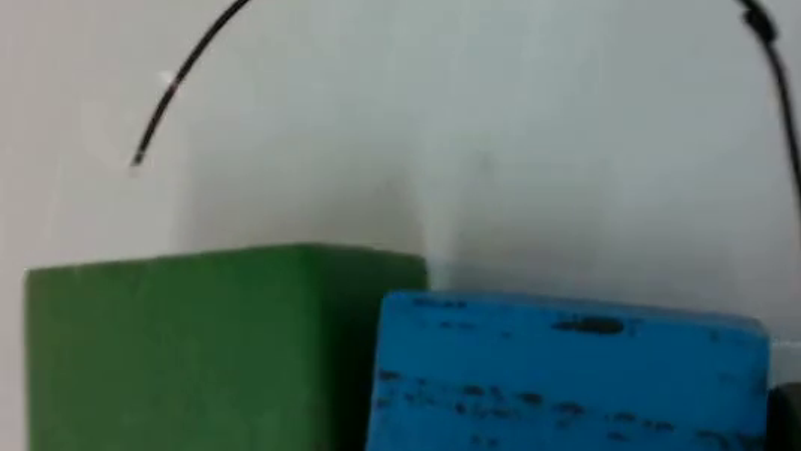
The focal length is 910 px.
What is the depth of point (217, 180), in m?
0.189
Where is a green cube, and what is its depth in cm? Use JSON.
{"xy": [180, 402], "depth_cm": 12.9}
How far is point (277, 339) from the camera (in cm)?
12.6
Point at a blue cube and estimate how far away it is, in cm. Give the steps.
Pixel: (569, 432)
Edges: (370, 414), (765, 424)
Apparent span = √((765 − 370)² + (424 − 414)²) = 395 px
Physical span ≈ 4.9 cm
Depth = focal length × physical span / apparent span = 910 × 4.9 / 395 = 11.3 cm
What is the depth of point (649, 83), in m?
0.169
